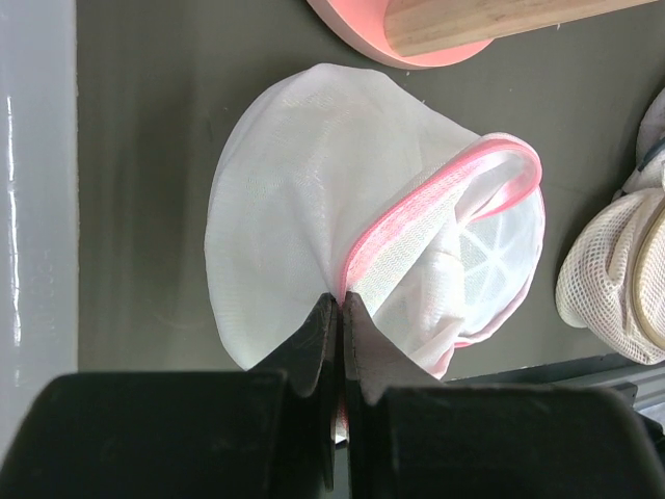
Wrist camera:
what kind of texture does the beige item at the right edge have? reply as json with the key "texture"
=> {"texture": "mesh with small holes"}
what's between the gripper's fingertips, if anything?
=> white mesh fabric with pink trim
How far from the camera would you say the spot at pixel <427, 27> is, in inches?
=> That's 7.2 inches.
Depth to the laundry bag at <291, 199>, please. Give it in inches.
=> Its depth is about 6.8 inches.
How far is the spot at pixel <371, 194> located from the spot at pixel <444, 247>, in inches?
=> Roughly 2.6 inches in a straight line.
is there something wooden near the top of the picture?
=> yes, there's a light wooden piece at the top.
